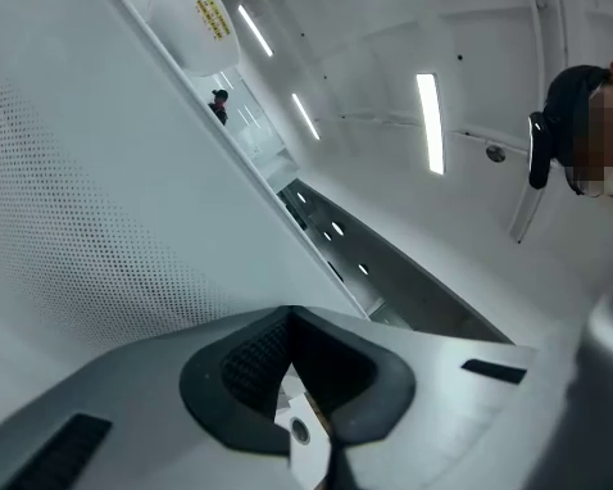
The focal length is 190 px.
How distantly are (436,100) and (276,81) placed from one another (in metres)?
4.554

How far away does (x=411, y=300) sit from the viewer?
5.054 metres

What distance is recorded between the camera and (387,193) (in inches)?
149.80

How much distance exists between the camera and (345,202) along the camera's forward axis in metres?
4.282

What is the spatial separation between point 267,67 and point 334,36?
2.286m

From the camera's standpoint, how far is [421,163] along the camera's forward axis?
126.45 inches

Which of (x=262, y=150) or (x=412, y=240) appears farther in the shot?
(x=262, y=150)

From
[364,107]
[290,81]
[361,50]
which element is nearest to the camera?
[361,50]

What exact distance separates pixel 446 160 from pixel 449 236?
1236 mm

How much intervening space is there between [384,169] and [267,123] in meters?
3.304

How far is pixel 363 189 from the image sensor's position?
164.66 inches

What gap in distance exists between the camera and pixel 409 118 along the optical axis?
2.741m

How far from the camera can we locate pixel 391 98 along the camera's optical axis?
2686mm

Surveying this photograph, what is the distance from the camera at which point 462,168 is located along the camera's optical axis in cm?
247.9

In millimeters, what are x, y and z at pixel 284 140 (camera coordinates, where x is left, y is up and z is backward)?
(618, 2986, -4977)

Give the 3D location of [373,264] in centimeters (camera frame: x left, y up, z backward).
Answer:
(-185.5, -57.3, -529.5)

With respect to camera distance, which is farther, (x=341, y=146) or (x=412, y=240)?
(x=341, y=146)

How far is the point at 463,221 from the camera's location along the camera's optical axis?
2.763m

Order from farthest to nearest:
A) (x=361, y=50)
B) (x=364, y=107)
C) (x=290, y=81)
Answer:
(x=290, y=81) → (x=364, y=107) → (x=361, y=50)

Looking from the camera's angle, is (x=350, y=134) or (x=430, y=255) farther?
(x=350, y=134)

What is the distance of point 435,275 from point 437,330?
3.023 m

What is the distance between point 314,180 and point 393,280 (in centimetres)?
352.0

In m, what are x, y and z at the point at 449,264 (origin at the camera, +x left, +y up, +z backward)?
(-2.171, -0.363, -2.654)
